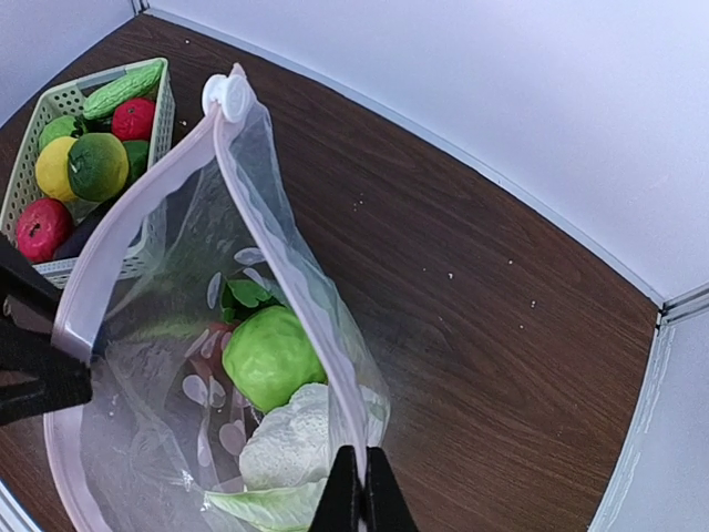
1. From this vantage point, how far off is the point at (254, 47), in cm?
54.5 cm
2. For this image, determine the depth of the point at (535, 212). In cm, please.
48.1 cm
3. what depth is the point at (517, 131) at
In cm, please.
44.0 cm
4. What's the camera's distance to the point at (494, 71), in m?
0.389 m
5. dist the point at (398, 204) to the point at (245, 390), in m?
0.294 m
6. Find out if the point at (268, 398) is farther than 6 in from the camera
Yep
